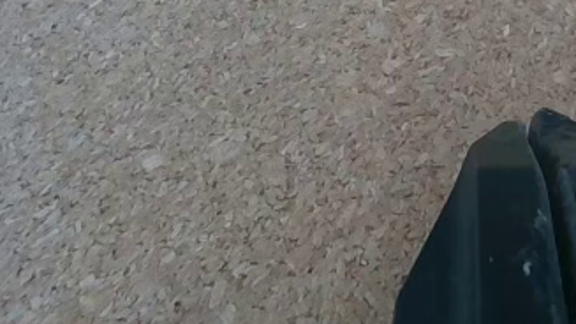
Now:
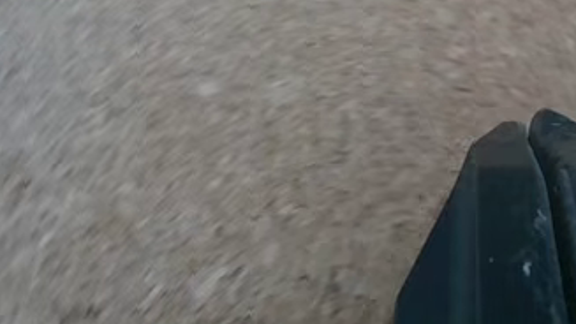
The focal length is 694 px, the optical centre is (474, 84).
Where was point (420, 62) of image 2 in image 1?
[355, 86]
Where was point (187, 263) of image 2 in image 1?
out of view
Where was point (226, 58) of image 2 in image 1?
[167, 126]
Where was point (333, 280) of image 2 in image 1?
out of view
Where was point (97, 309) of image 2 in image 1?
out of view
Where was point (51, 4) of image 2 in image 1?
out of view
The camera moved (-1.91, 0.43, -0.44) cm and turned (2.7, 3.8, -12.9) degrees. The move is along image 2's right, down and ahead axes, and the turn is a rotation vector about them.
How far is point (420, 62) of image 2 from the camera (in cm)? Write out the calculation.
Match in image 1: (355, 86)
Lens distortion: small
Without the rotation = (355, 86) rotated by (-2.7, -3.8, 12.9) degrees = (306, 86)
Parallax in x = 306 - 420 = -114 px
Pixels from centre = 306 - 474 = -168 px
Depth = (focal length * move right - pixels from centre * move ahead) / parallax = (694 * (-1.91) - (-168) * (-0.44)) / (-114) = (-1325.54 - 73.92) / (-114) = -1399.46 / (-114) = 12.3 cm
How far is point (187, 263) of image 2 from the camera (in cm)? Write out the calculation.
Match in image 1: out of view, so can't triangulate
Depth by eye: about 9.5 cm
